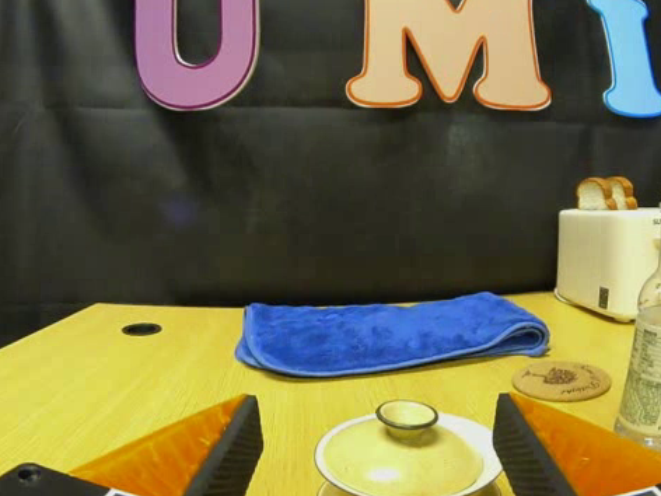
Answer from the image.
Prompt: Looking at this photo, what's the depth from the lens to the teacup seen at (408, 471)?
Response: 156 millimeters

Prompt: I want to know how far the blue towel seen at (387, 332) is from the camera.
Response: 470 millimeters

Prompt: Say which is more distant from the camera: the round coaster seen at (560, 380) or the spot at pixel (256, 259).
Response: The spot at pixel (256, 259)

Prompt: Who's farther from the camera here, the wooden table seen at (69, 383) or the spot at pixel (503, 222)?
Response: The spot at pixel (503, 222)

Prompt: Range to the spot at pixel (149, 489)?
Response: 88 millimeters

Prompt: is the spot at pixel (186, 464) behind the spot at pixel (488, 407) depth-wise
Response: No

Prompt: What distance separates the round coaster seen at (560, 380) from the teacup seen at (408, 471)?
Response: 247 millimeters

